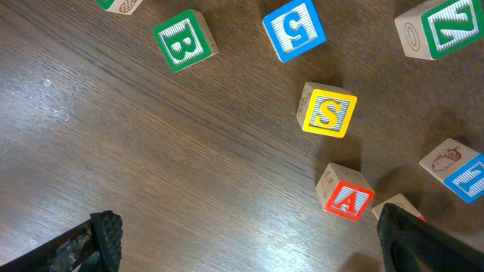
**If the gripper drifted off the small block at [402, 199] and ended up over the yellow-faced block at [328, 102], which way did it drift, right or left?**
left

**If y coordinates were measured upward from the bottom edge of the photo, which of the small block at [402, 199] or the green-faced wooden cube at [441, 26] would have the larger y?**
the green-faced wooden cube

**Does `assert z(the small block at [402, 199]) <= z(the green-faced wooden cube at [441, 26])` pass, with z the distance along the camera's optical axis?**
no

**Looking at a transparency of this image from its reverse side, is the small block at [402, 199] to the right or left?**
left

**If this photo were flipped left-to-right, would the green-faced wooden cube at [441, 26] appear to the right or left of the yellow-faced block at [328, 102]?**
left

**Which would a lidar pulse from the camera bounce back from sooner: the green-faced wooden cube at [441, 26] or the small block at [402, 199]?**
the green-faced wooden cube

